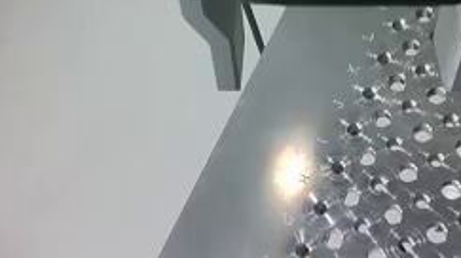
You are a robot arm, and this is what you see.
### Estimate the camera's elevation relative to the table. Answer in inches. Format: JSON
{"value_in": 10.5}

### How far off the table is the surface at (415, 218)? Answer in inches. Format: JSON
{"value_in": 0.0}

